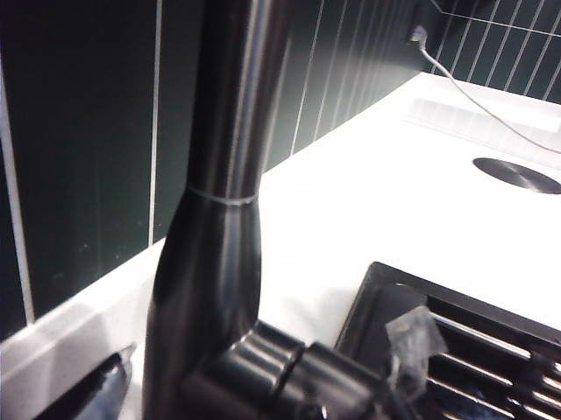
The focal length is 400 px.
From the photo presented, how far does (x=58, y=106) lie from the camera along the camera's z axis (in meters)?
0.149

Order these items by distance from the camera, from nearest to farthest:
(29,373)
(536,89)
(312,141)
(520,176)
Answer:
(29,373) < (312,141) < (520,176) < (536,89)

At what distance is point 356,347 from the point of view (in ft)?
0.876

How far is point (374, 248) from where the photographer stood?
40.8 cm

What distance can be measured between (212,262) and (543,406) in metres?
0.326

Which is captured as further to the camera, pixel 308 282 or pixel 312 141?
pixel 312 141

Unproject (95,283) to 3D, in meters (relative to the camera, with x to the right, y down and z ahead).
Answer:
(-0.099, 0.037, 0.205)

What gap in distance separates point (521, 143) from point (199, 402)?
107.9 cm

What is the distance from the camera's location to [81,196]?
0.176 meters

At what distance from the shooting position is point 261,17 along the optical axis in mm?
105

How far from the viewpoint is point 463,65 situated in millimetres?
1663

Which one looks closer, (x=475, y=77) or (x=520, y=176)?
(x=520, y=176)

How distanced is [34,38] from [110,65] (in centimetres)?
3.5

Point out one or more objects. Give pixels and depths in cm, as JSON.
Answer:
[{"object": "faucet", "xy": [220, 220], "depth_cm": 12.7}]

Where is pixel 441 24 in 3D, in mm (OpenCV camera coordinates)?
(621, -759, 1621)

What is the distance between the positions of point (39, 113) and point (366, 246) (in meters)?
0.323

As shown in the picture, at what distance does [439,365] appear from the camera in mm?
346

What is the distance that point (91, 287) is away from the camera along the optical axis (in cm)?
20.2
